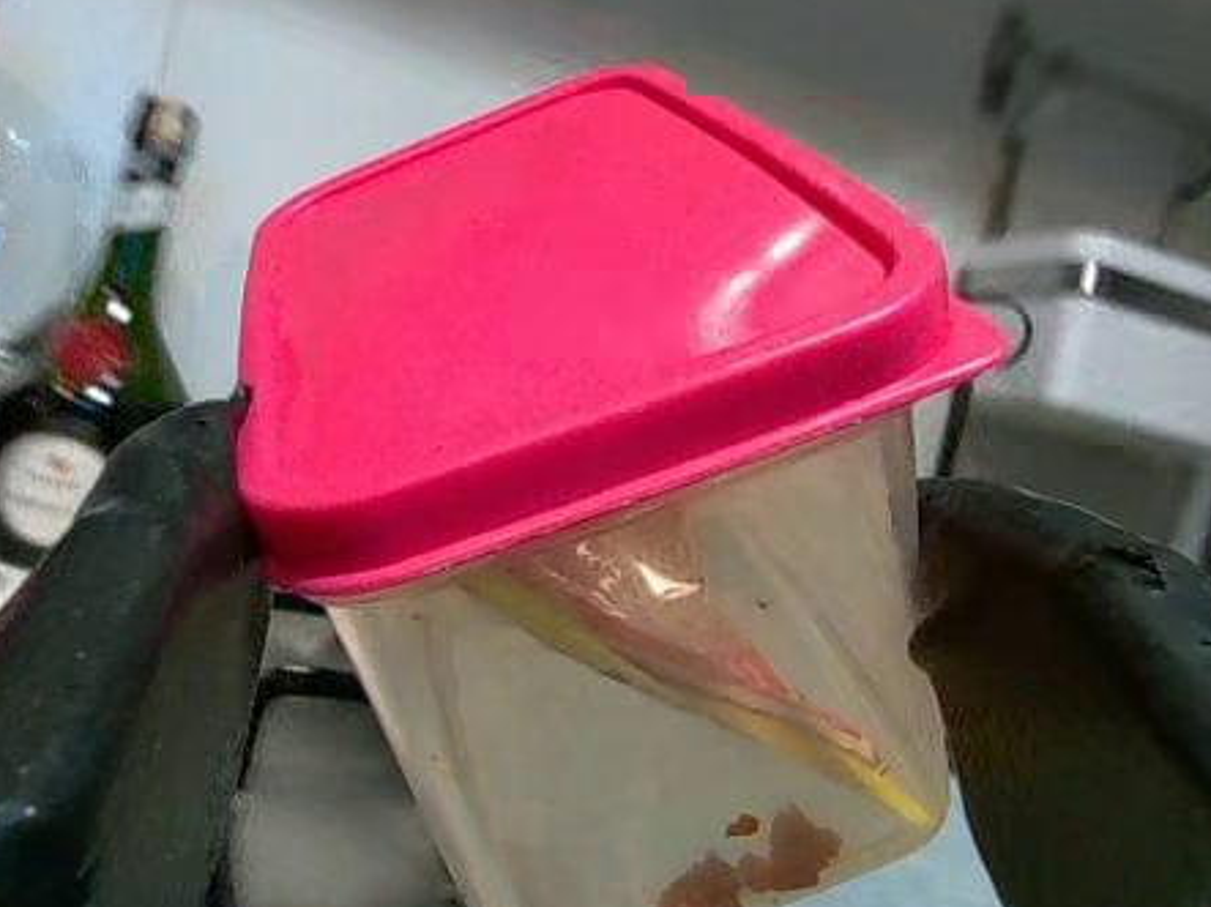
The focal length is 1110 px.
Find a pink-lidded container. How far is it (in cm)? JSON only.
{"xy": [594, 353], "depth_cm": 9.2}
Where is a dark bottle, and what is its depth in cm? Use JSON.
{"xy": [113, 381], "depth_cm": 53.6}
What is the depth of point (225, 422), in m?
0.099
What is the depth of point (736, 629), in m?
0.102
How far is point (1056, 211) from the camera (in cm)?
85.2
